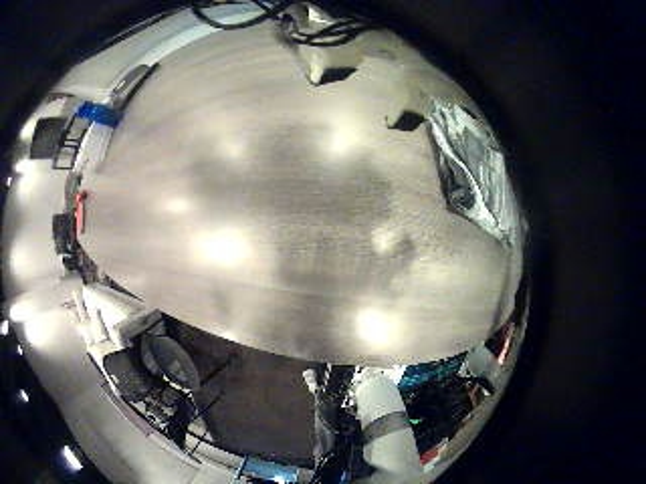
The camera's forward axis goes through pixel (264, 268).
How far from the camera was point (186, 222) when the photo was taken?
210mm

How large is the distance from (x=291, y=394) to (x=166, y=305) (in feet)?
5.01

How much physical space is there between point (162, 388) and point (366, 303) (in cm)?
149.4

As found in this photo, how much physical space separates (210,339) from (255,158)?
1455 millimetres

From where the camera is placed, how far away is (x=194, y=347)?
53.91 inches

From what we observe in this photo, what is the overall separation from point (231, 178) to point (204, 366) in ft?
5.83

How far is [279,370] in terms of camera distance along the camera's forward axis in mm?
1149

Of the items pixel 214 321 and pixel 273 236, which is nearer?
pixel 273 236

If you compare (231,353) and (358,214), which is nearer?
(358,214)

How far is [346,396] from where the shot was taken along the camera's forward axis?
0.878ft

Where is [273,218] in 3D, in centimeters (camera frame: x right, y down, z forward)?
(1.3, -5.9, 17.5)

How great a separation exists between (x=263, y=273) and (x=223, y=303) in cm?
7.9

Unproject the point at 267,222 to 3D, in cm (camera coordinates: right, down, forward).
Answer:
(0.6, -5.5, 17.7)

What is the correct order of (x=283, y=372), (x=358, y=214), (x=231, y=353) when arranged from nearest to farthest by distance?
(x=358, y=214), (x=283, y=372), (x=231, y=353)

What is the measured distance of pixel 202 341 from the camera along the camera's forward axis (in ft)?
4.32

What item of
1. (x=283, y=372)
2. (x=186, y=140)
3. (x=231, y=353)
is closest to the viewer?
(x=186, y=140)

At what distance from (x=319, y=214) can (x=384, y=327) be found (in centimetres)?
16.8

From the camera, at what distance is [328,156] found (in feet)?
0.47

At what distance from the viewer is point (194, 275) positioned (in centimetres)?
22.2

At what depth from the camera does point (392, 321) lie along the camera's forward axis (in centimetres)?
15.1

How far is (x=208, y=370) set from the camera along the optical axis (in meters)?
1.38

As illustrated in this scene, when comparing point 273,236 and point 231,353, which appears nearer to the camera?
point 273,236

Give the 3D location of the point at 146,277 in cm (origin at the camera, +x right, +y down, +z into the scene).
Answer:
(-23.8, 1.8, 26.1)
